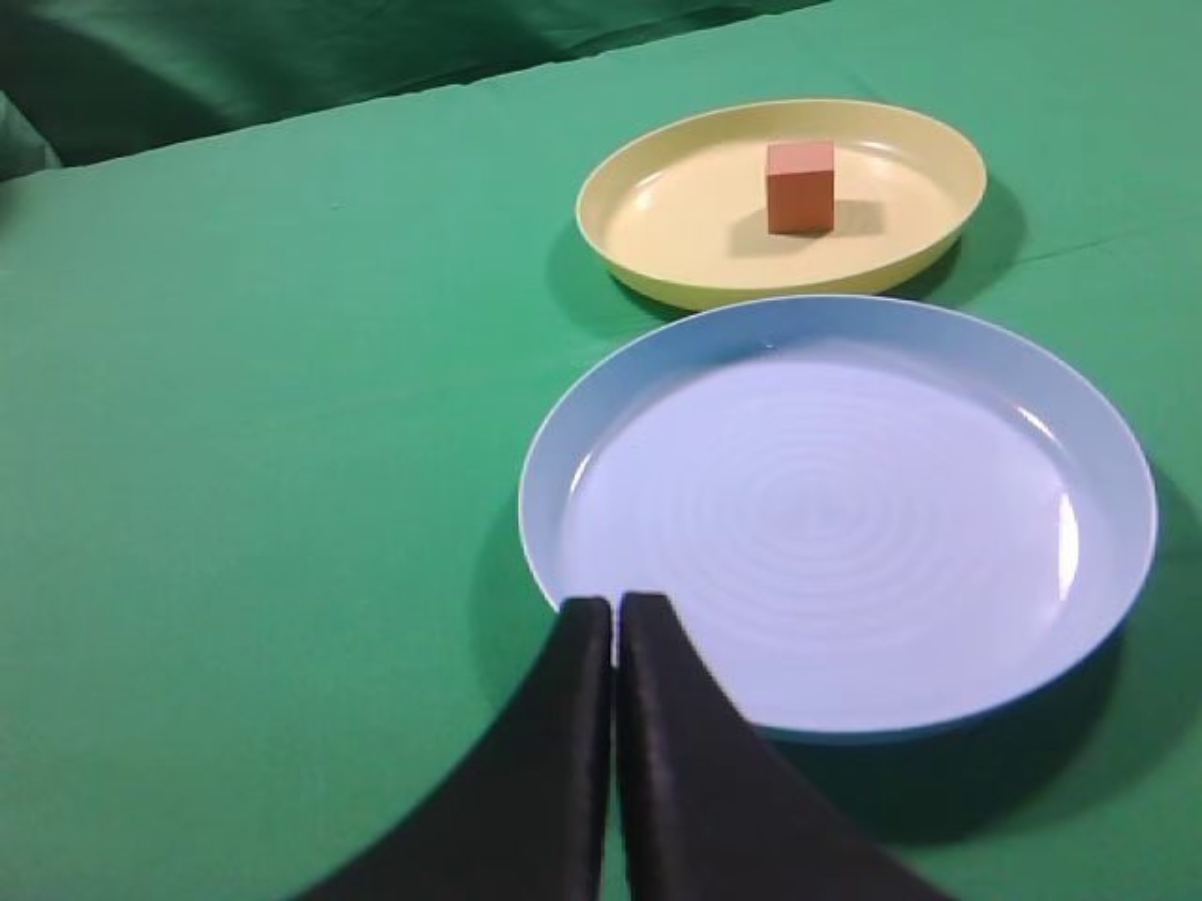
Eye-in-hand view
How far back from the lens is the shallow cream-yellow round plate at [658, 188] (m)? Answer in JSON.
=> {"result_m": 0.515}
Let me know whether the small pinkish-red cube block at [802, 184] exceeds 0.047 meters in width. Answer in JSON.
=> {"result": false}
Which is closer to where the photo was taken from, the small pinkish-red cube block at [802, 184] or the ridged light blue round plate at [840, 509]? Answer in JSON.
=> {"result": "ridged light blue round plate"}
What is the longest measurement of the small pinkish-red cube block at [802, 184] (m)? Answer in JSON.
=> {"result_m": 0.047}
